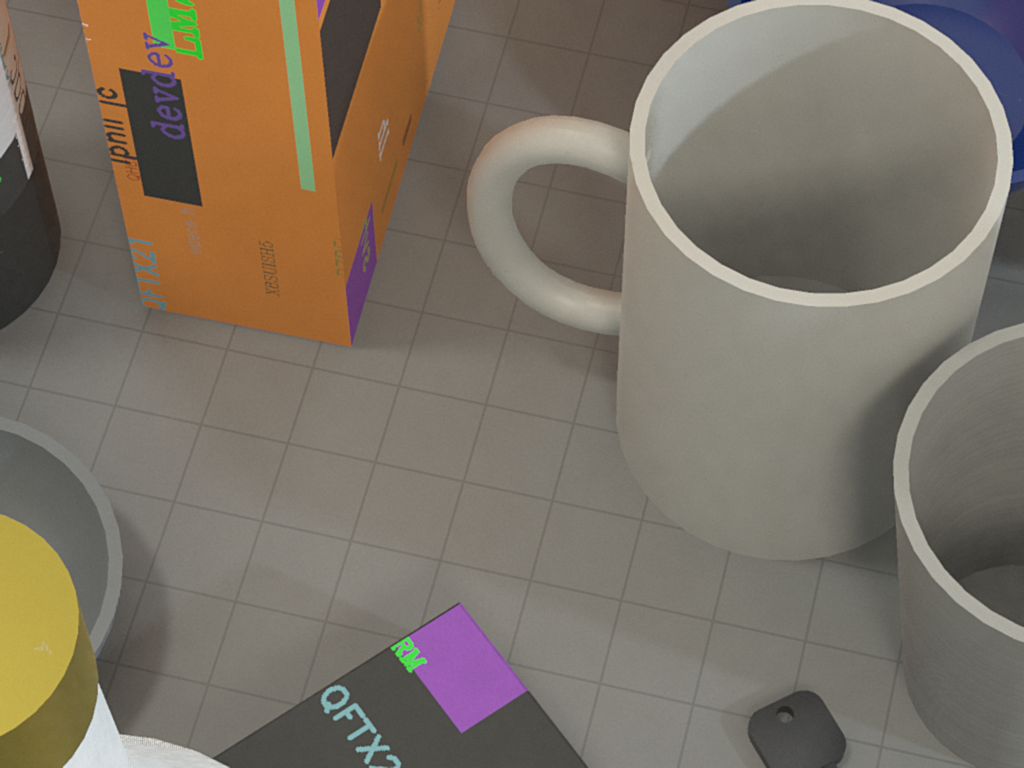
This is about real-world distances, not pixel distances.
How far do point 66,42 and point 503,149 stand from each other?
0.551ft

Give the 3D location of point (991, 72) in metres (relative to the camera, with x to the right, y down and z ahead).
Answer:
(0.119, -0.077, 0.726)

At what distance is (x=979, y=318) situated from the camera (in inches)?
27.32

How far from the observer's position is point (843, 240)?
0.68 metres

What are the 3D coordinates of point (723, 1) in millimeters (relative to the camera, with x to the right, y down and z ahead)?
(54, -97, 742)

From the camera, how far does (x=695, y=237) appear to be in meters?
0.67

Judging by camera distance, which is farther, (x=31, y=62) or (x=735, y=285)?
(x=31, y=62)

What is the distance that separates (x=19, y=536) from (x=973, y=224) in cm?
33.3

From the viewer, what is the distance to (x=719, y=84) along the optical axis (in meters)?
0.62

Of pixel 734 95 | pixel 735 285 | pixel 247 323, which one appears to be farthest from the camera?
pixel 247 323

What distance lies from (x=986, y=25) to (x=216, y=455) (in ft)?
0.73

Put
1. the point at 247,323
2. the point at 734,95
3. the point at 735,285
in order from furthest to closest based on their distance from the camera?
1. the point at 247,323
2. the point at 734,95
3. the point at 735,285

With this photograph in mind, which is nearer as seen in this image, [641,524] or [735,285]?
[735,285]

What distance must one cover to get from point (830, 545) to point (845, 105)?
0.10m

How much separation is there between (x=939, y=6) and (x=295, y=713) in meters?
0.26

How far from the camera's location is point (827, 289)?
0.69 m

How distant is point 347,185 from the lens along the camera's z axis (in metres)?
0.65

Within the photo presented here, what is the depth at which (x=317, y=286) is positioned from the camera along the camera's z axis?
2.197 ft

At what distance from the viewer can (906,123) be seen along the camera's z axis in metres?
0.63

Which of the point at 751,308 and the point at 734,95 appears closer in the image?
the point at 751,308

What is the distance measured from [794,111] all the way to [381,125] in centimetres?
9.8

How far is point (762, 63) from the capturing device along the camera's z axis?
0.62 metres

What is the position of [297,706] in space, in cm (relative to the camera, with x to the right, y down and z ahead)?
(-4.5, 6.8, 61.4)
